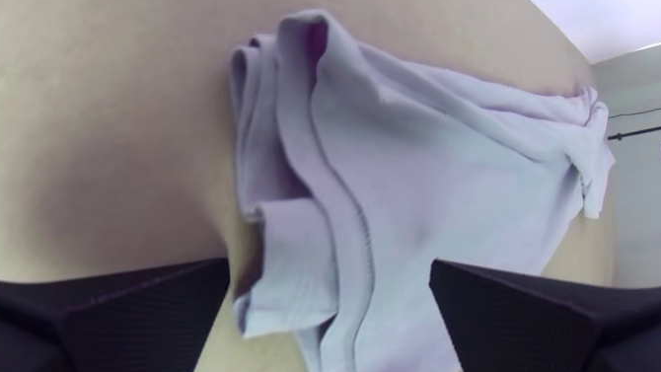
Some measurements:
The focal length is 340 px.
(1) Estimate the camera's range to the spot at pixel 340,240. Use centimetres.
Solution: 11.3 cm
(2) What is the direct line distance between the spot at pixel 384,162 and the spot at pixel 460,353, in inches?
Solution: 3.0 in
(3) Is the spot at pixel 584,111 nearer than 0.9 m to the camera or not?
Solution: yes
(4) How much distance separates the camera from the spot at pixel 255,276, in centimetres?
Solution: 11.8 cm
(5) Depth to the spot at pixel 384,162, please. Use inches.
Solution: 5.2 in
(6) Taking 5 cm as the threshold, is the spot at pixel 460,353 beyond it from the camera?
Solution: yes
